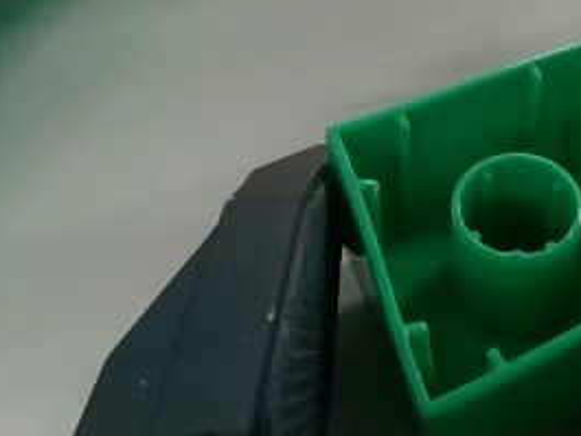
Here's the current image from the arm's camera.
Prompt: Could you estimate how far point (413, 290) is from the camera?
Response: about 9.7cm

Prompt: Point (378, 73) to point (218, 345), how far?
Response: about 6.1cm

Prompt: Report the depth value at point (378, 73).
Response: about 12.0cm

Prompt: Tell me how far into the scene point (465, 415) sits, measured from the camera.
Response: about 7.7cm

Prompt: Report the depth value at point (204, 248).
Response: about 7.7cm

